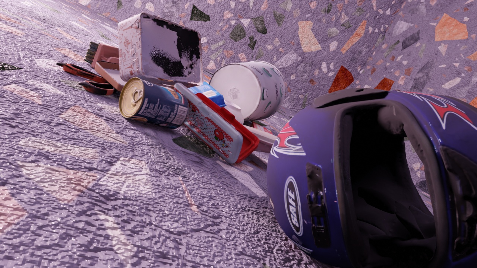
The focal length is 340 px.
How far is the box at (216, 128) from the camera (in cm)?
70.6
